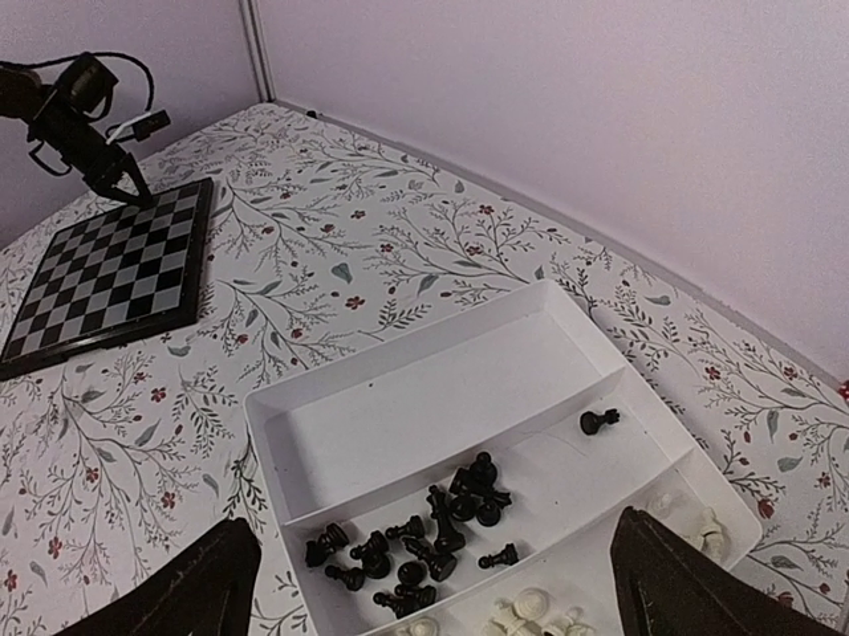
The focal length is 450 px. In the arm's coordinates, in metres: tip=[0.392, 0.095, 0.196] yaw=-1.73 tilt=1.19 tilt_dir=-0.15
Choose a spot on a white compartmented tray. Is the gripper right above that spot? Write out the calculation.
White compartmented tray: at (354, 436)
Where the gripper would land: (440, 614)
Error right in the image ≈ -0.059 m
Error up in the image ≈ 0.127 m
Image right, in the arm's axes = (cos(yaw), sin(yaw)) = (cos(-1.73), sin(-1.73)) = (-0.159, -0.987)
Image up, in the arm's axes = (-sin(yaw), cos(yaw)) = (0.987, -0.159)
Move = error right × image right + error up × image up = -0.059 × (-0.159, -0.987) + 0.127 × (0.987, -0.159) = (0.135, 0.038) m
New position = tip + move = (0.392, 0.095) + (0.135, 0.038) = (0.527, 0.133) m
Length of the move = √(0.135² + 0.038²) = 0.140 m
Lined up (within 0.02 m)? 0.140 ≥ 0.02, so no
